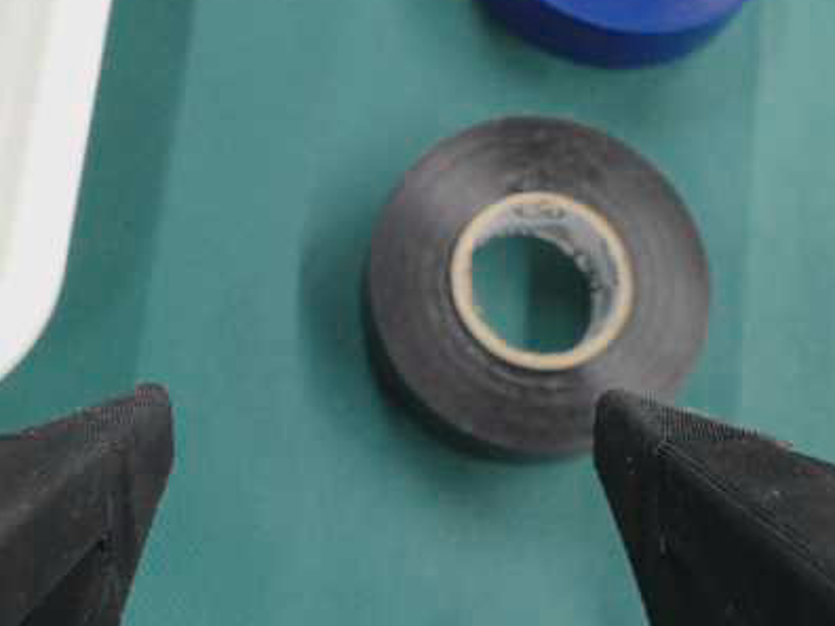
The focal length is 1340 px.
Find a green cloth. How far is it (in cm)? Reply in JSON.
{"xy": [382, 620], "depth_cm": 26.8}
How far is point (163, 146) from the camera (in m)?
0.284
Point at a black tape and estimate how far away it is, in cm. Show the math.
Position in the image: (570, 182)
Opposite edges: (378, 231), (699, 347)
Size in pixels = √((699 - 378)² + (347 - 231)²) = 341 px
Real size ≈ 6.9 cm
Distance from the camera = focal length × real size / size in pixels = 1340 × 6.9 / 341 = 27.1 cm
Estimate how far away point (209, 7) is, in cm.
29.3
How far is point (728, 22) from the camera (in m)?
0.304
